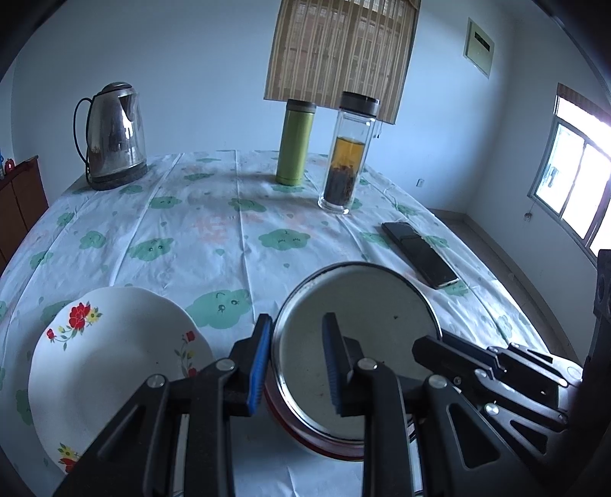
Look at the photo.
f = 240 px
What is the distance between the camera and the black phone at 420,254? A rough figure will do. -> Approx. 348 mm
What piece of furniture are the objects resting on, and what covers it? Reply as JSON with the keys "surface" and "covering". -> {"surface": "table", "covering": "white tablecloth with green cloud-like shapes"}
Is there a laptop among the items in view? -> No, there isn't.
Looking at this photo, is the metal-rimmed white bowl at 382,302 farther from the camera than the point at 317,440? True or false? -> True
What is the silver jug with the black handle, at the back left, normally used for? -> Boiling water
